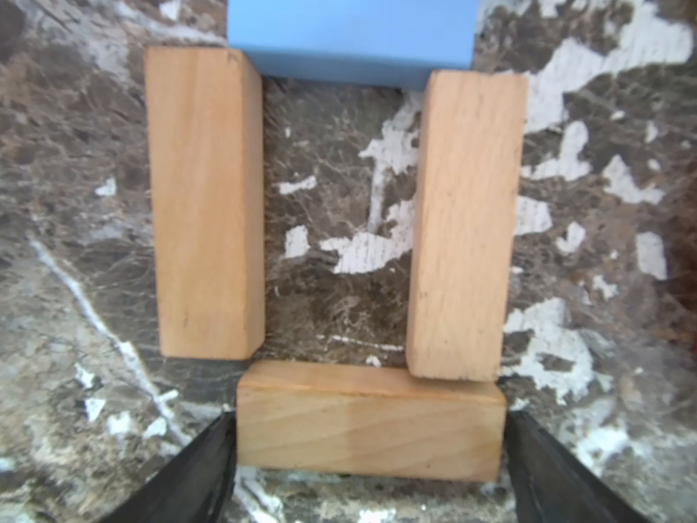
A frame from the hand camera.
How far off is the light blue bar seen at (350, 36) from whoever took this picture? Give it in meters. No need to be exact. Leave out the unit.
0.07
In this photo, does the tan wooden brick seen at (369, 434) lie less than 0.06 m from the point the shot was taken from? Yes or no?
no
